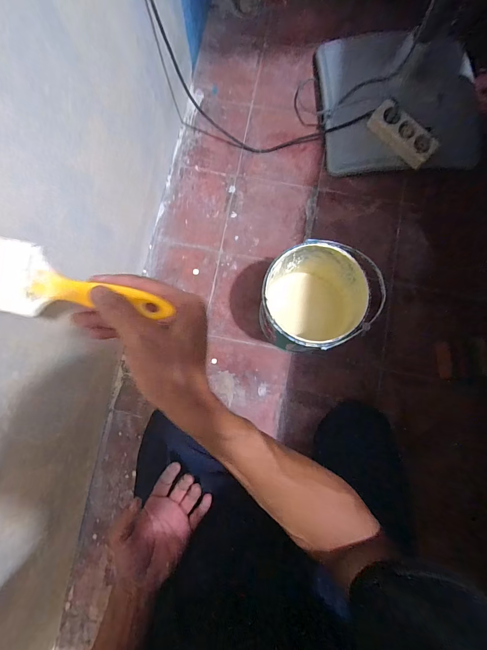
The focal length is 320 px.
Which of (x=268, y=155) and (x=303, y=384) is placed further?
(x=268, y=155)

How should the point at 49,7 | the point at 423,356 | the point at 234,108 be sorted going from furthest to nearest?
the point at 234,108 → the point at 423,356 → the point at 49,7

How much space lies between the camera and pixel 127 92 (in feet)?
1.727

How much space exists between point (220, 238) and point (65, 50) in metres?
0.419

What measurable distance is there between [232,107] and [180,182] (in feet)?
0.780

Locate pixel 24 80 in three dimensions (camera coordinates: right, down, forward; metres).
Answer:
(-0.230, -0.257, 0.333)

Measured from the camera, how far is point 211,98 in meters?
0.807

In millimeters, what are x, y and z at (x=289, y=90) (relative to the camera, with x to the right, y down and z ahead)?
(115, -586, 799)

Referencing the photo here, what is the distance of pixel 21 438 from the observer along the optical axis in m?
0.421

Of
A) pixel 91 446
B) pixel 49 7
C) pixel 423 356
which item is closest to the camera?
pixel 49 7

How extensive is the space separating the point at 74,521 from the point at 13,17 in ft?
2.477

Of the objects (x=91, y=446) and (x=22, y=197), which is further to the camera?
(x=91, y=446)

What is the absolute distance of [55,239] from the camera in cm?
41.9

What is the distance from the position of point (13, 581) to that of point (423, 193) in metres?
1.034

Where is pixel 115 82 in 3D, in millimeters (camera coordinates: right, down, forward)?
(-199, -375, 492)

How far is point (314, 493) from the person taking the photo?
286mm

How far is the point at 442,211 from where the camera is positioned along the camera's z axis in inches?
26.83

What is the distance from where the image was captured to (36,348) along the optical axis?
0.421 metres

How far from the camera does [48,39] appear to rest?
0.355 metres

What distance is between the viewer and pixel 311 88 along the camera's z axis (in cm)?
79.9

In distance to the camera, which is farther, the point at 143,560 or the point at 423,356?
the point at 423,356

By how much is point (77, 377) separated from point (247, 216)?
0.507 m

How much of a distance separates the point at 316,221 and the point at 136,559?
2.364ft
